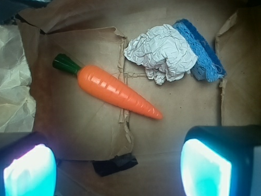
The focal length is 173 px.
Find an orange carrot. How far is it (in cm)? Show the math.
Position in the image: (117, 92)
Edges: (56, 57), (155, 118)
Apparent size = √((155 − 56)² + (118 − 57)²) = 116 px
Real size ≈ 12.2 cm
Distance from the camera = focal length × real size ÷ apparent size = 173 × 12.2 ÷ 116 = 18.2 cm
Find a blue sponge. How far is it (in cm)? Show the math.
Position in the image: (202, 50)
Edges: (180, 19), (213, 81)
Apparent size = √((213 − 180)² + (81 − 19)²) = 70 px
Real size ≈ 6.8 cm
Distance from the camera = focal length × real size ÷ apparent size = 173 × 6.8 ÷ 70 = 16.8 cm
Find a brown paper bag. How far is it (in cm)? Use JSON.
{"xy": [83, 127], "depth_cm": 19.9}
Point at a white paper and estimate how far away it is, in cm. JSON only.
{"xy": [160, 53], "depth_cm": 15.0}
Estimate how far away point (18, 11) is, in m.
0.09
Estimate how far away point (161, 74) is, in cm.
17.6
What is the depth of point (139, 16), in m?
0.19
